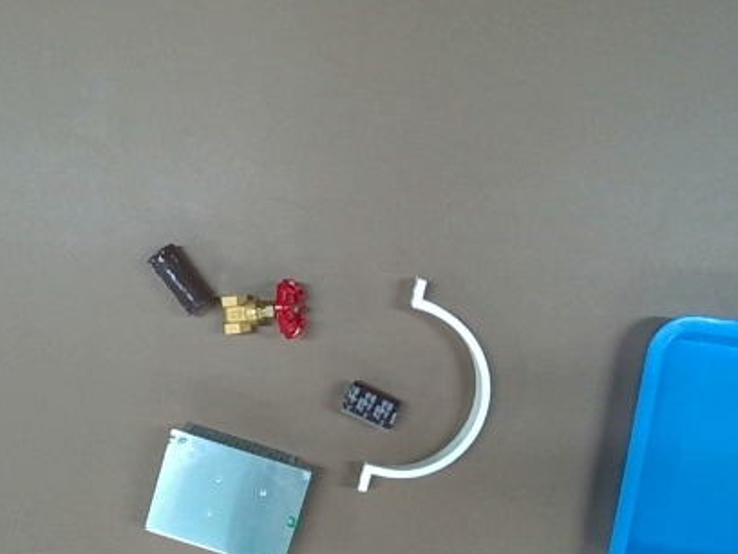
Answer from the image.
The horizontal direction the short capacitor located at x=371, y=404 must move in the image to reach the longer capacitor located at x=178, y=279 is left.
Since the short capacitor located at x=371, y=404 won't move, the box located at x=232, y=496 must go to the right in the image to meet it.
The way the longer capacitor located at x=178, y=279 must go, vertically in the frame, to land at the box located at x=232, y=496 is down.
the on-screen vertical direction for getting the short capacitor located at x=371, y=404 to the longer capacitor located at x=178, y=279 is up
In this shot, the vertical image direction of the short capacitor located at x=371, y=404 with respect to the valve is down.
